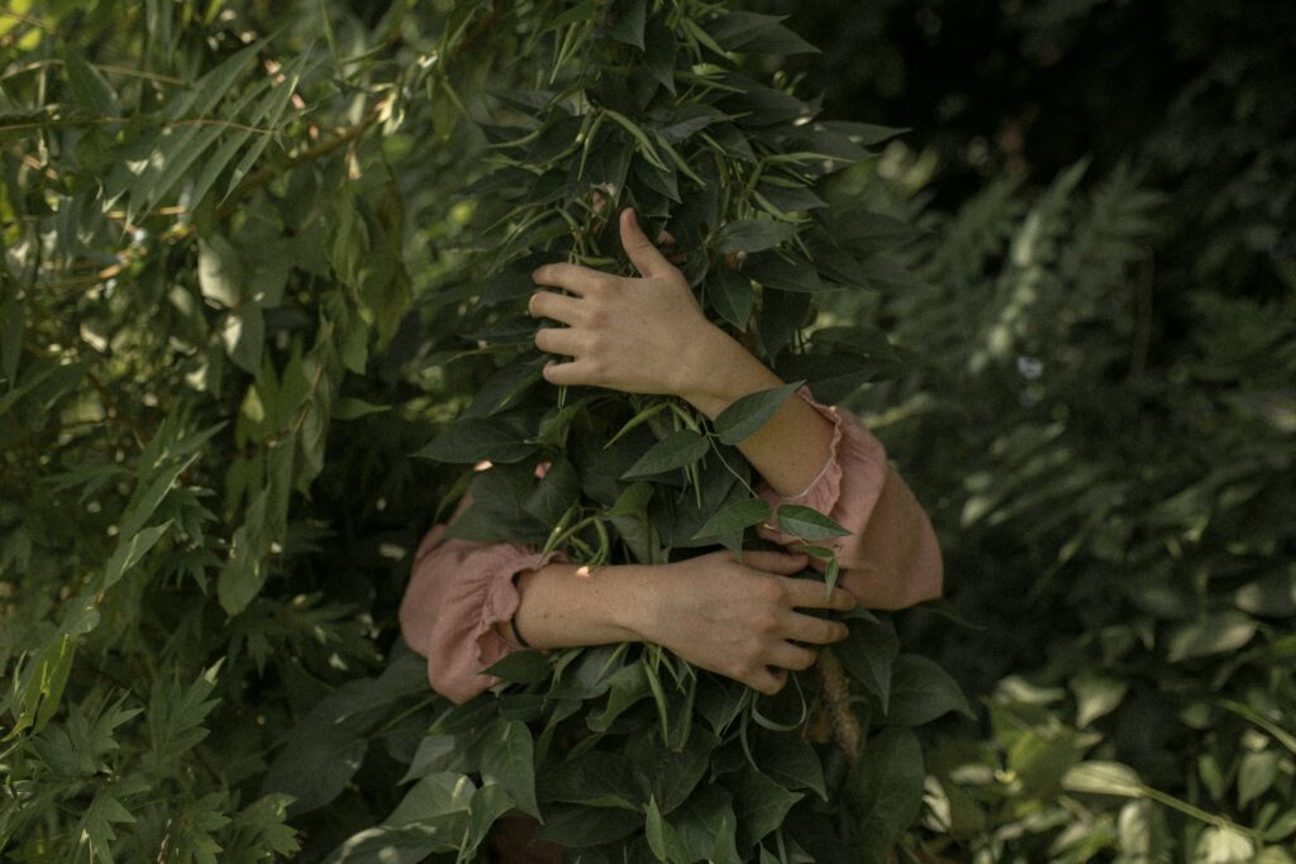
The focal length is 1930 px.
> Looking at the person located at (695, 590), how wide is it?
I'd put it at 1.3 feet.
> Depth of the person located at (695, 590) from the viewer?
Maybe 5.2 feet.
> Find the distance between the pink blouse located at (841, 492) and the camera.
Looks like 5.3 feet.
